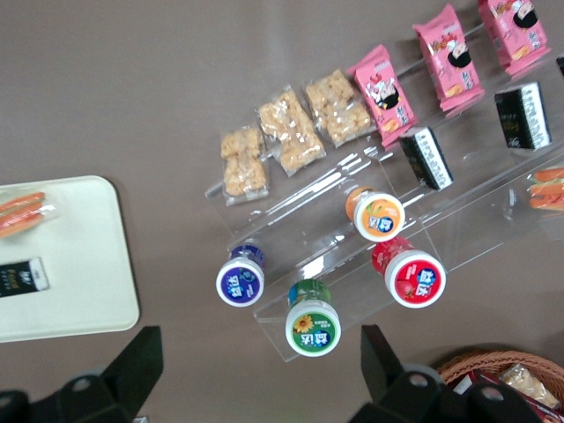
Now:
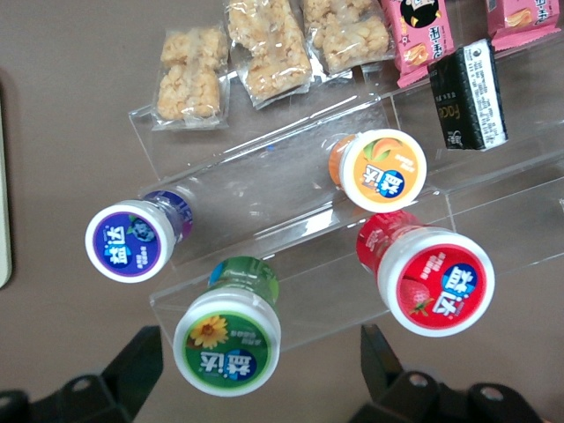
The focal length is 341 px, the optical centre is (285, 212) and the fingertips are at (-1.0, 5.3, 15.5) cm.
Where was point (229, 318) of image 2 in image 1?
[312, 315]
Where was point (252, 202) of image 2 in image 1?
[300, 240]
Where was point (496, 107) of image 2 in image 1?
[442, 164]
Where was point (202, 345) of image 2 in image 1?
[301, 331]
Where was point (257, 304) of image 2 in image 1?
[324, 306]
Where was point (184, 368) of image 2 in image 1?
[294, 345]
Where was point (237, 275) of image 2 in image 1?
[307, 292]
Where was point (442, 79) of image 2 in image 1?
[407, 149]
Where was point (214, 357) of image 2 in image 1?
[308, 336]
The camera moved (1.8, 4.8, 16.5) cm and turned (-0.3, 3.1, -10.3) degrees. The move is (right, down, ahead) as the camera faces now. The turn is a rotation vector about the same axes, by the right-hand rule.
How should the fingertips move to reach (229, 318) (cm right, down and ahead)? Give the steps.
Match in image 1: (312, 315)
Lens distortion: small
With the camera's turn undone = (312, 315) rotated by (0.3, -3.1, 10.3) degrees = (275, 314)
Shift in x = 275 − 229 = 46 px
Pixels from centre = 275 − 285 = -10 px
Depth = (focal length × move right − pixels from centre × move ahead) ÷ shift = (341 × 1.8 − (-10) × 16.5) ÷ 46 = (613.8 − (-165)) ÷ 46 = 778.8 ÷ 46 = 16.9 cm
Right of the camera = (x − centre x) × depth ÷ focal length = (229 − 285) × 16.9 ÷ 341 = -2.8 cm
Down from the camera = (y − centre y) × depth ÷ focal length = (318 − 212) × 16.9 ÷ 341 = 5.3 cm
From the fingertips = (right, down, depth) − fingertips = (-2.8, 5.3, 16.9) − (-1.0, 5.3, 15.5) = (-1.8, 0.0, 1.4) cm
Between the fingers? maybe
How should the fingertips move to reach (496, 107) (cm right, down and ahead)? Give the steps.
Match in image 1: (442, 164)
Lens distortion: small
With the camera's turn undone = (442, 164) rotated by (0.3, -3.1, 10.3) degrees = (426, 190)
Shift in y = 190 − 107 = 83 px
Pixels from centre = 190 − 212 = -22 px
Depth = (focal length × move down − pixels from centre × move ahead) ÷ shift = (341 × 4.8 − (-22) × 16.5) ÷ 83 = (1636.8 − (-363)) ÷ 83 = 1999.8 ÷ 83 = 24.1 cm
Right of the camera ≈ 15.1 cm
Down from the camera ≈ -7.5 cm
From the fingertips = (right, down, depth) − fingertips = (15.1, -7.5, 24.1) − (-1.0, 5.3, 15.5) = (16.1, -12.8, 8.6) cm
Between the fingers? no
